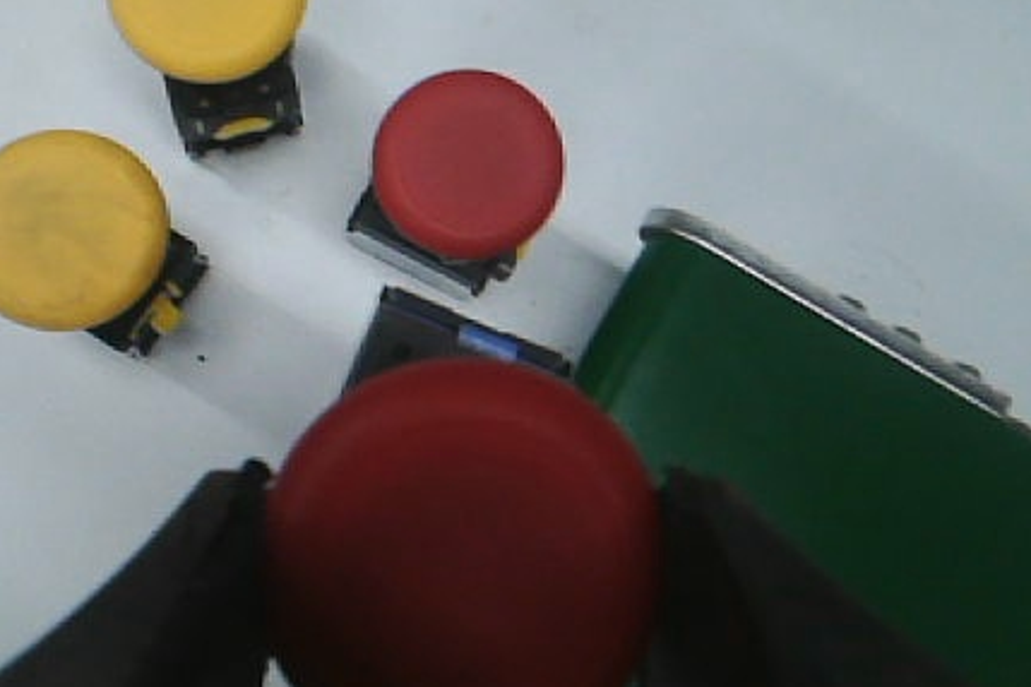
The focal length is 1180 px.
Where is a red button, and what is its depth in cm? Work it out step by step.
Pixel: (467, 145)
Edge pixels: (401, 97), (534, 230)
Size in pixels = √((534 − 401)² + (230 − 97)²) = 188 px
True size ≈ 3.7 cm
Distance from the camera = focal length × true size ÷ size in pixels = 1180 × 3.7 ÷ 188 = 23.2 cm
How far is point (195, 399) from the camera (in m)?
0.290
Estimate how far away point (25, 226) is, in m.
0.217
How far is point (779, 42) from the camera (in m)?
0.321
